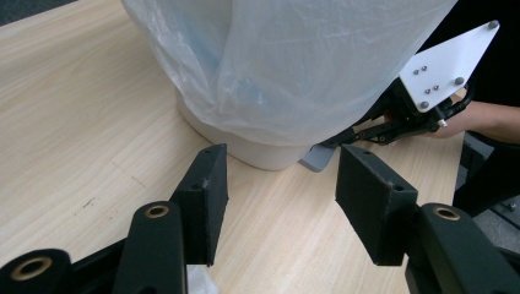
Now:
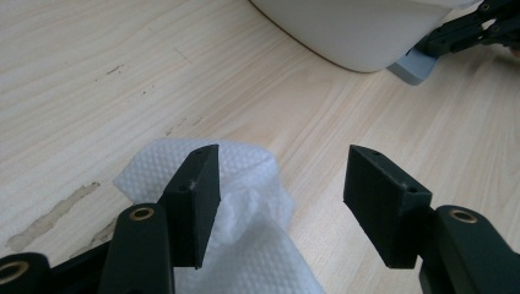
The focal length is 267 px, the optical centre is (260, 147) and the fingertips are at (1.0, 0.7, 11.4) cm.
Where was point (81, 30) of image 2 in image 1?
[62, 174]
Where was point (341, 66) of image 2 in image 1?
[259, 168]
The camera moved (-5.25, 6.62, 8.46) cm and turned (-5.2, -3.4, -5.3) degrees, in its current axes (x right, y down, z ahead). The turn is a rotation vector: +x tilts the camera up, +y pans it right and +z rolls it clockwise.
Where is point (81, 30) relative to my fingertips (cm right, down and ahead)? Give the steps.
Same point in image 1: (62, 174)
Lens distortion: small
Corrected for the turn = (62, 174) rotated by (5.2, 3.4, 5.3) degrees = (85, 132)
Disparity in y = 132 - 30 = 102 px
Pixels from centre = 132 - 147 = -15 px
Depth = (focal length · move down - pixels from centre · move ahead) / disparity = (267 · 6.62 - (-15) · 8.46) / 102 = (1767.54 - (-126.9)) / 102 = 1894.44 / 102 = 18.6 cm
Right of the camera ≈ -12.6 cm
Down from the camera ≈ -8.3 cm
Offset = (right, down, depth) - fingertips = (-12.6, -8.3, 18.6) - (1.0, 0.7, 11.4) = (-13.6, -9.0, 7.2) cm
Between the fingers? no
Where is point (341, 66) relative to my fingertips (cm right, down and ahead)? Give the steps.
Same point in image 1: (259, 168)
Lens distortion: small
Corrected for the turn = (259, 168) rotated by (5.2, 3.4, 5.3) degrees = (274, 144)
Disparity in y = 144 - 66 = 78 px
Pixels from centre = 144 - 147 = -3 px
Depth = (focal length · move down - pixels from centre · move ahead) / disparity = (267 · 6.62 - (-3) · 8.46) / 78 = (1767.54 - (-25.38)) / 78 = 1792.92 / 78 = 23.0 cm
Right of the camera = (x - centre x) · depth / focal length = (341 - 260) · 23.0 / 267 = 7.0 cm
Down from the camera = (y - centre y) · depth / focal length = (66 - 147) · 23.0 / 267 = -7.0 cm
Offset = (right, down, depth) - fingertips = (7.0, -7.0, 23.0) - (1.0, 0.7, 11.4) = (6.0, -7.7, 11.6) cm
Between the fingers? no
